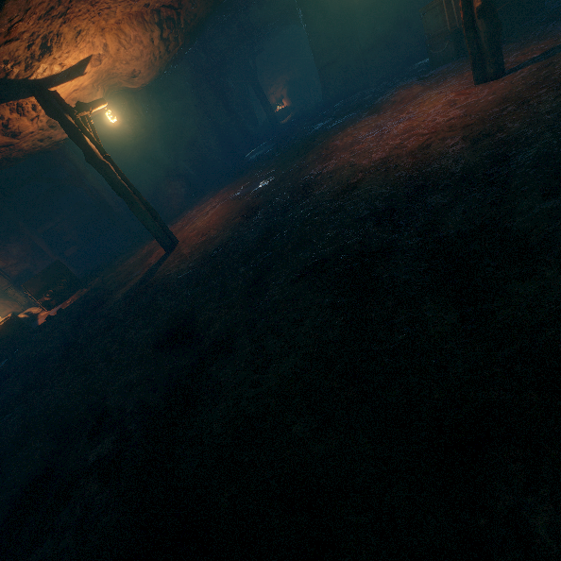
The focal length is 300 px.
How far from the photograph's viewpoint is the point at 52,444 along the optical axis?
13.3ft

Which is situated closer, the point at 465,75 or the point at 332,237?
the point at 332,237

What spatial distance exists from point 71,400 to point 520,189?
6669 mm

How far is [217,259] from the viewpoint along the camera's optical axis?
6.32 m

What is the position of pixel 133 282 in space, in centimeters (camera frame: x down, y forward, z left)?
(5, 845, 413)

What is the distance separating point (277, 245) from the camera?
5323mm

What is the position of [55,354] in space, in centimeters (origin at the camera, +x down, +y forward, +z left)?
(172, 707, 529)

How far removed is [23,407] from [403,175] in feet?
26.1

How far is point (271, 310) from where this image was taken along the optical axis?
392 cm

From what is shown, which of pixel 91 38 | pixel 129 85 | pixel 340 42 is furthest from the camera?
pixel 340 42

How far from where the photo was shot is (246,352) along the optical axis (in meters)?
3.50

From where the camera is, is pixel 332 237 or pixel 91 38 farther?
pixel 91 38

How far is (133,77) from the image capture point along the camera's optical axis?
9.97 meters

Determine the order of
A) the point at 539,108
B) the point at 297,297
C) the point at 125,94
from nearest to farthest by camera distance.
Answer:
the point at 297,297, the point at 539,108, the point at 125,94

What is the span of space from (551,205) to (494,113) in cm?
325

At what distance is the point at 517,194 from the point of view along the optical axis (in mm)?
3199

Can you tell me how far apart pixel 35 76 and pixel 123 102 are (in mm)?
6147

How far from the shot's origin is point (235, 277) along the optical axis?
5300 mm

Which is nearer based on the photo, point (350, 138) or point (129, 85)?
point (350, 138)

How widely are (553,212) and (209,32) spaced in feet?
50.2

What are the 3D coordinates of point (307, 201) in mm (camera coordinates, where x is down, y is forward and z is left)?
(-1685, 6379, -565)

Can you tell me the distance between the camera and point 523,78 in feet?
18.2

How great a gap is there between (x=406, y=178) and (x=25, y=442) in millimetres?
7223
